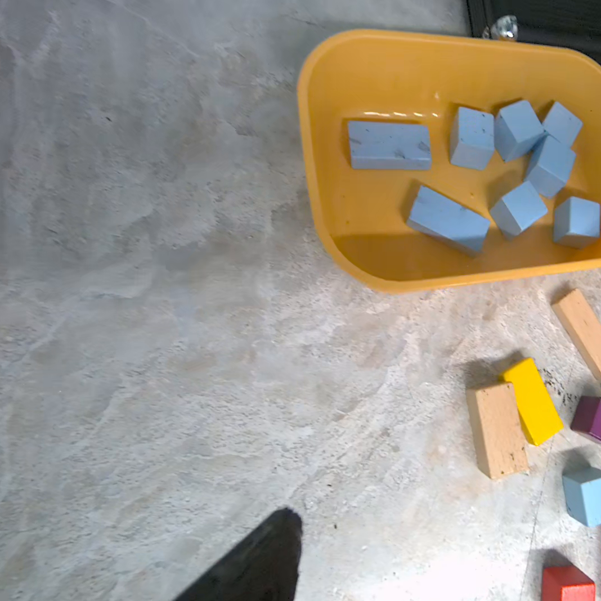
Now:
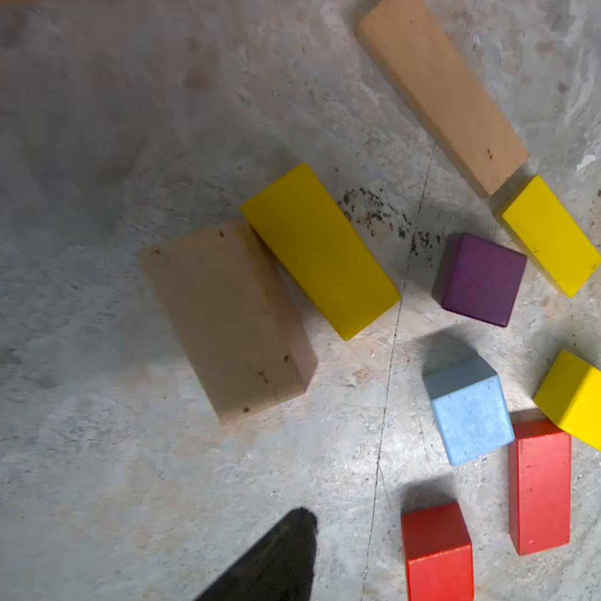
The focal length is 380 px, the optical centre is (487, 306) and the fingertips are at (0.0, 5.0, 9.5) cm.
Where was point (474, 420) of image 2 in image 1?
out of view
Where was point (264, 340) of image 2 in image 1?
[516, 438]
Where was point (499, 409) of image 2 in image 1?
out of view
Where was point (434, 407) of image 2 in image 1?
[578, 490]
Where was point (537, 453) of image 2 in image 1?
out of view
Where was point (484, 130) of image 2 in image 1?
out of view
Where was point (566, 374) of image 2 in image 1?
out of view
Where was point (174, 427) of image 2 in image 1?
[442, 484]
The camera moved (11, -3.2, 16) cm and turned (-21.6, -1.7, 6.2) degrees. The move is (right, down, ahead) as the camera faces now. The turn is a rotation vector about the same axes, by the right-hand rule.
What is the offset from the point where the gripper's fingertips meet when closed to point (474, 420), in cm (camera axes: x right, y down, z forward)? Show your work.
Match in image 1: out of view, so can't triangulate
Depth ≈ 15.8 cm
Right of the camera ≈ -0.5 cm
Down from the camera ≈ 4.4 cm
Offset = (right, down, depth) - fingertips = (-0.5, 4.4, 15.8) - (0.0, 5.0, 9.5) = (-0.5, -0.6, 6.3) cm
Between the fingers? no
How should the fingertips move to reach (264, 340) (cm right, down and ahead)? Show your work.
Match in image 1: (516, 438)
Lens distortion: small
Corrected for the turn = (516, 438) rotated by (21.6, 1.7, -6.2) degrees = (531, 286)
Disparity in x = 531 - 264 = 267 px
Pixels from centre = 531 - 487 = 44 px
Depth = (focal length * move right - pixels from centre * move ahead) / disparity = (380 * 11 - 44 * 16) / 267 = (4180 - 704) / 267 = 3476 / 267 = 13.0 cm
Right of the camera = (x - centre x) * depth / focal length = (264 - 487) * 13.0 / 380 = -7.6 cm
Down from the camera = (y - centre y) * depth / focal length = (340 - 306) * 13.0 / 380 = 1.2 cm
Offset = (right, down, depth) - fingertips = (-7.6, 1.2, 13.0) - (0.0, 5.0, 9.5) = (-7.6, -3.8, 3.5) cm
Between the fingers? no
